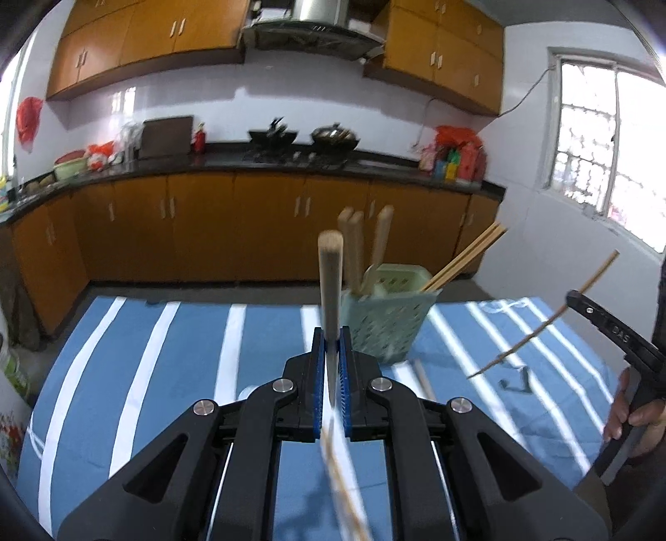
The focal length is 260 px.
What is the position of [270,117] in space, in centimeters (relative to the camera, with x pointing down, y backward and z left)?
(-107.0, -154.4, 43.5)

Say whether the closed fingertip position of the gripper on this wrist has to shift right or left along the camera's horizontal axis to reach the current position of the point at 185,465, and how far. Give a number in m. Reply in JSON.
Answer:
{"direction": "left", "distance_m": 0.033}

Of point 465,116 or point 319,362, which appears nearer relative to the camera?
point 319,362

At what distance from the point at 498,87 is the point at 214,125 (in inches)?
89.11

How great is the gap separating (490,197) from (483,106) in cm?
76.4

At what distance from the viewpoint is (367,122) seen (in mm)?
1719

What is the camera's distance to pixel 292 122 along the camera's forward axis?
1598 millimetres

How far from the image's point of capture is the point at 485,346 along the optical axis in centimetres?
43.2

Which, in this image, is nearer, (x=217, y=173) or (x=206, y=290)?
(x=217, y=173)

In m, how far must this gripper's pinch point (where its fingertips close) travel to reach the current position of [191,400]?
0.262

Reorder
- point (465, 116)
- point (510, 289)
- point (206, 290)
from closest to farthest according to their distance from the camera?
1. point (206, 290)
2. point (510, 289)
3. point (465, 116)

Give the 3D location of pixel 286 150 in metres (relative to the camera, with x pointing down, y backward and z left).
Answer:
(-0.761, -1.487, 0.289)

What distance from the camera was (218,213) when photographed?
1.267m

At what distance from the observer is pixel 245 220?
133.1cm

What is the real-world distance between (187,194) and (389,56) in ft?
4.851

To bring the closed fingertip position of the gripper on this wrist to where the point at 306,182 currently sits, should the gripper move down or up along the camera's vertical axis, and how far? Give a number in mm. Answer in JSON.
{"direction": "up", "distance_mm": 504}

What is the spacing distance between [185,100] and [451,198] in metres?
1.997

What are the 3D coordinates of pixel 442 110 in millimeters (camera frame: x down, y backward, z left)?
(-1384, -1772, -954)

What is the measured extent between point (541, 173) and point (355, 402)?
209.9 cm

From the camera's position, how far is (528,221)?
1455 millimetres

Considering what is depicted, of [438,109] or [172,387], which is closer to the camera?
[172,387]

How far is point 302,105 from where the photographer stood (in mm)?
1553

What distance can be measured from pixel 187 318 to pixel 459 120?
248.3 centimetres

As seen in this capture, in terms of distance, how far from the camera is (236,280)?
4.926ft

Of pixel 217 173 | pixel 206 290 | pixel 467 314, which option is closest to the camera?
pixel 467 314

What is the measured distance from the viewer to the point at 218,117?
1.439 metres

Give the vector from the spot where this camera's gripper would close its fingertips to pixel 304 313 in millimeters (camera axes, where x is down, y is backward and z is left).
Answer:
(43, -330, 51)
